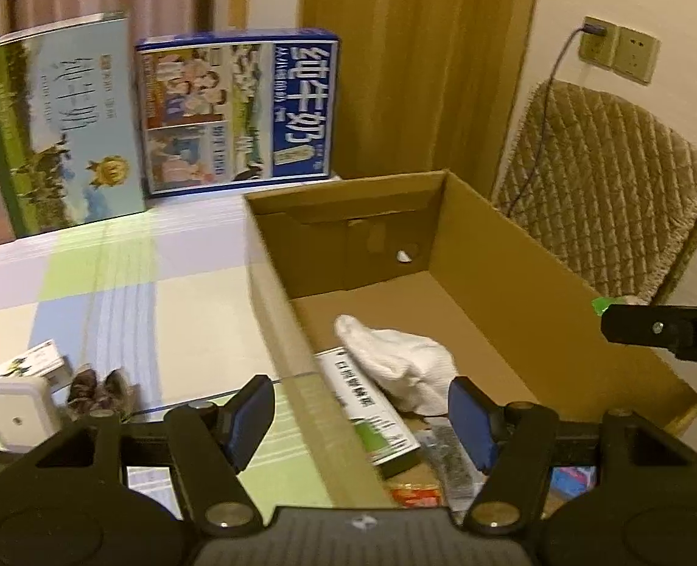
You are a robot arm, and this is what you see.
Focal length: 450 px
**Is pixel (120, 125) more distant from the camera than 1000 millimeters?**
No.

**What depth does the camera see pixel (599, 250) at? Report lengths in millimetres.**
708 millimeters.

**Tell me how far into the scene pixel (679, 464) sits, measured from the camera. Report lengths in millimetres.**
64 millimeters.

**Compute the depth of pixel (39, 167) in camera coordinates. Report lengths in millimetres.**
473 millimeters.

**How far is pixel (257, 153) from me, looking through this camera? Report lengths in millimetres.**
635 millimeters.

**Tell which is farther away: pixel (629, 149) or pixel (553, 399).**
Pixel (629, 149).

